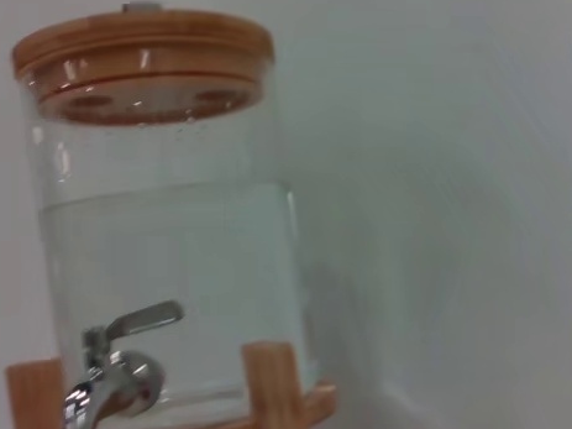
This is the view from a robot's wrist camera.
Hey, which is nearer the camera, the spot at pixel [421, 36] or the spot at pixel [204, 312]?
the spot at pixel [204, 312]

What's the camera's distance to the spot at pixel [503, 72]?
48.0cm

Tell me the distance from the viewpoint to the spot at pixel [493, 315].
49.1cm

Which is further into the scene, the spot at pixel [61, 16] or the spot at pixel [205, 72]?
the spot at pixel [61, 16]

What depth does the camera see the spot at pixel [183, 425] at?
40.4cm

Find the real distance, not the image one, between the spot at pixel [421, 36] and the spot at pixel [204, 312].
24.8cm

